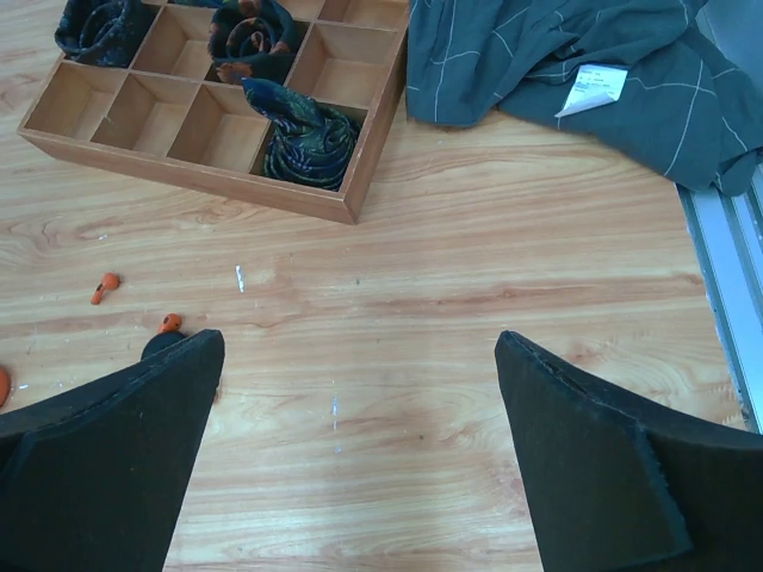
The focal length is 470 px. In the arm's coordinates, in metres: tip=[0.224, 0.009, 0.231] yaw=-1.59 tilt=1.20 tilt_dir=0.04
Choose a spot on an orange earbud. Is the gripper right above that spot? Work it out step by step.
Orange earbud: at (110, 283)
Going straight down, the gripper lands at: (412, 400)
Gap right in the picture ≈ -0.275 m
Gap up in the picture ≈ 0.105 m
Picture right, in the arm's axes = (cos(yaw), sin(yaw)) = (cos(-1.59), sin(-1.59)) = (-0.019, -1.000)
Picture up, in the arm's axes = (-sin(yaw), cos(yaw)) = (1.000, -0.019)
Move = gap right * picture right + gap up * picture up = -0.275 * (-0.019, -1.000) + 0.105 * (1.000, -0.019) = (0.110, 0.273) m
New position = tip + move = (0.224, 0.009) + (0.110, 0.273) = (0.334, 0.282) m
Distance to move = sqrt(0.110^2 + 0.273^2) = 0.294 m
Lined up (within 0.02 m)? 0.294 >= 0.02, so no
